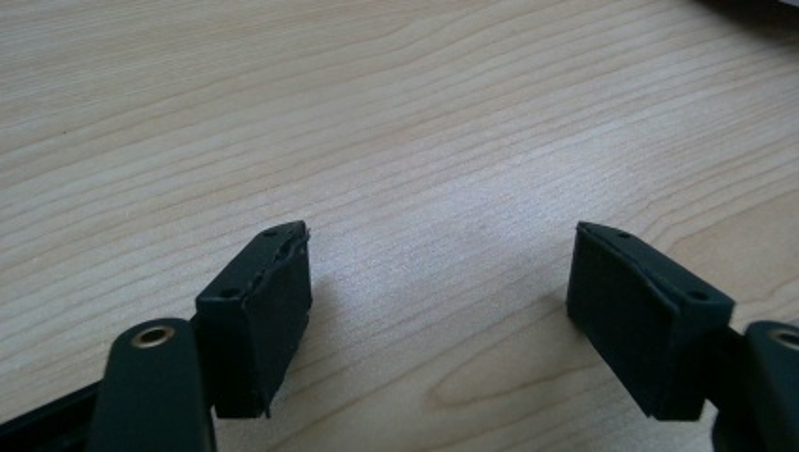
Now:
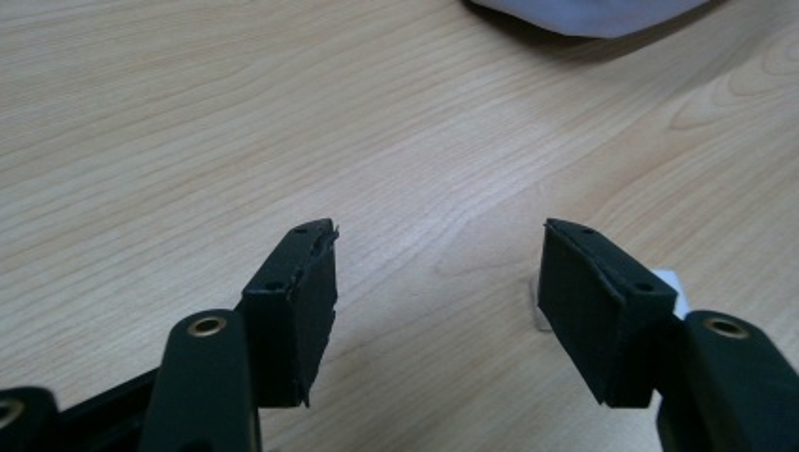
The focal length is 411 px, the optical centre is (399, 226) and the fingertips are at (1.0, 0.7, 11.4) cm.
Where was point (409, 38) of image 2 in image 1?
[593, 8]
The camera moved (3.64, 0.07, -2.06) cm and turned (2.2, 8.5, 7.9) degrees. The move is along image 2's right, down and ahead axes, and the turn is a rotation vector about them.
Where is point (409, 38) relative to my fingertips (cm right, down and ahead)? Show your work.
In image 1: (593, 8)
Lens distortion: small
With the camera's turn undone = (593, 8) rotated by (-2.2, -8.5, -7.9) degrees = (492, 19)
Parallax in x = 492 - 409 = 83 px
Pixels from centre = 492 - 399 = 93 px
Depth = (focal length × move right - pixels from centre × move ahead) / parallax = (411 × 3.64 - 93 × (-2.06)) / 83 = (1496.04 - (-191.58)) / 83 = 1687.62 / 83 = 20.3 cm
Right of the camera = (x - centre x) × depth / focal length = (409 - 399) × 20.3 / 411 = 0.5 cm
Down from the camera = (y - centre y) × depth / focal length = (38 - 226) × 20.3 / 411 = -9.3 cm
From the fingertips = (right, down, depth) - fingertips = (0.5, -9.3, 20.3) - (1.0, 0.7, 11.4) = (-0.5, -10.0, 8.9) cm
Would closing now pinch that exact spot? no
